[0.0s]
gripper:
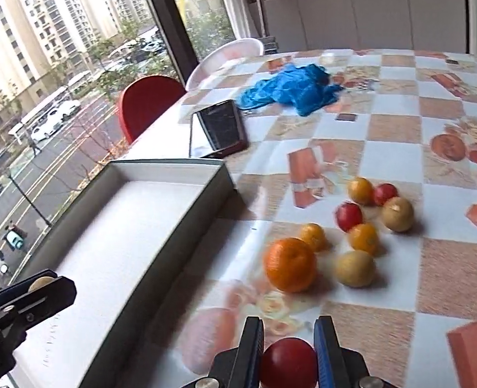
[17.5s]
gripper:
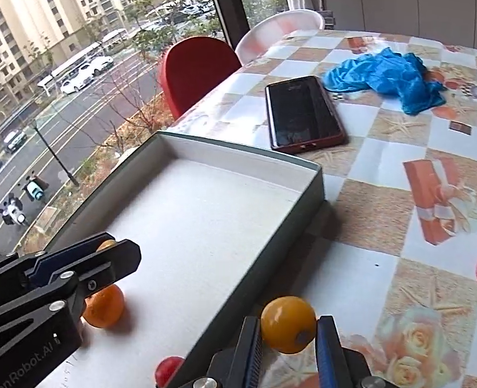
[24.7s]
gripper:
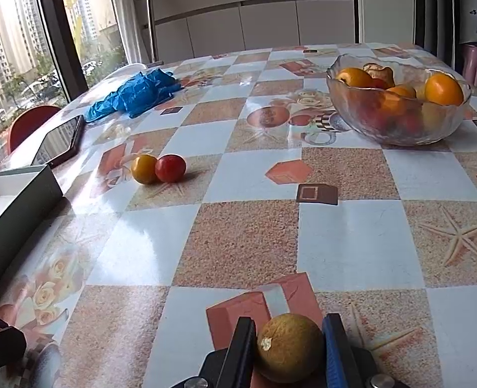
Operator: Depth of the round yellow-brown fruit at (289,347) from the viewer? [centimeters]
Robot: approximately 9.4 centimetres
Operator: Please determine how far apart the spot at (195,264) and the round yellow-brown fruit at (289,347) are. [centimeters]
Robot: approximately 7.9 centimetres
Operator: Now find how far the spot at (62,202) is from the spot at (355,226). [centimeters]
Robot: approximately 24.6 centimetres
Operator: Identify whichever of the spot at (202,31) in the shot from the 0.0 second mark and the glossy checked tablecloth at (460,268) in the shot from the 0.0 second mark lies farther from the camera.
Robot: the spot at (202,31) in the shot from the 0.0 second mark
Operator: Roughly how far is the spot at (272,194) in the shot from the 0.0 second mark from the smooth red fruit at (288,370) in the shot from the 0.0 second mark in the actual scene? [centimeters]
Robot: approximately 21.5 centimetres
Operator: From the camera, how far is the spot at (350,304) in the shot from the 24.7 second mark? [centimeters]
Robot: approximately 12.3 centimetres
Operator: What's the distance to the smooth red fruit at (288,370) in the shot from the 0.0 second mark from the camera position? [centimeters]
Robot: approximately 8.8 centimetres
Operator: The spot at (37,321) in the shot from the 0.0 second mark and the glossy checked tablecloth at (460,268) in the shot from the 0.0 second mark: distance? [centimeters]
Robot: approximately 27.3 centimetres
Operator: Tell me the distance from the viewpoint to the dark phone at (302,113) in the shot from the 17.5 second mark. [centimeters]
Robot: approximately 33.5 centimetres
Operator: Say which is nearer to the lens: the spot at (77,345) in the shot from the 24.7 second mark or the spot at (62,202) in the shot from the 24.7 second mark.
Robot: the spot at (77,345) in the shot from the 24.7 second mark
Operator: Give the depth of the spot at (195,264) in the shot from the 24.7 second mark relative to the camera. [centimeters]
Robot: approximately 16.1 centimetres
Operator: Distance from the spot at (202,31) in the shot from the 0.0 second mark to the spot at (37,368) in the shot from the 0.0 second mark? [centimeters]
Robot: approximately 176.7 centimetres
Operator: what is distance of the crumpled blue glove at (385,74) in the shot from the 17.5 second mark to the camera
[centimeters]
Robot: approximately 32.6 centimetres
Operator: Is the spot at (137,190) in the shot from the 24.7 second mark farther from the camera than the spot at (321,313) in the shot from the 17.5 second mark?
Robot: yes
